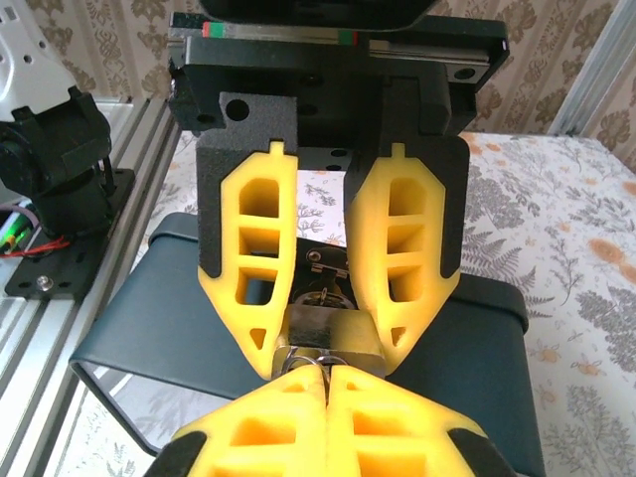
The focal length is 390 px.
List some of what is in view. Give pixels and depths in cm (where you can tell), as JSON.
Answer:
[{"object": "padlock", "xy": [333, 333], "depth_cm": 10.8}, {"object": "tin", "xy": [169, 318]}]

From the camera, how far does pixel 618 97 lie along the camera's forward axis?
65.3 cm

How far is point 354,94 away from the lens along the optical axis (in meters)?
0.11

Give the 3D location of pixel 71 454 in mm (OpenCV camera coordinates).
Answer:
(-177, 153, 271)

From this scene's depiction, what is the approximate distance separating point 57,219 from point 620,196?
722 millimetres

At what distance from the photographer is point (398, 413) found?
71 millimetres

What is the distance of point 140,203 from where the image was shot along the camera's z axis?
18.45 inches

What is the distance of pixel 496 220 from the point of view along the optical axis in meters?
0.49

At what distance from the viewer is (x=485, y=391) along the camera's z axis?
0.14 metres

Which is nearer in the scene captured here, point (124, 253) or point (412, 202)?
point (412, 202)

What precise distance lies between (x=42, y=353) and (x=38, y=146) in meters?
0.17

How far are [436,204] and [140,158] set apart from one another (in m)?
0.52

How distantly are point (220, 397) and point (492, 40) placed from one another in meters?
0.14

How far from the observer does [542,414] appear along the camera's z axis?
1.043ft

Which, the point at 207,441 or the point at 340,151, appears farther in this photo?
the point at 340,151

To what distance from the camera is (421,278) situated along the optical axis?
10.9 centimetres

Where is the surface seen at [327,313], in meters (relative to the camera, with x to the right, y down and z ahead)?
(0.002, 0.023, 0.118)

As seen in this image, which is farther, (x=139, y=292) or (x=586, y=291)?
(x=586, y=291)
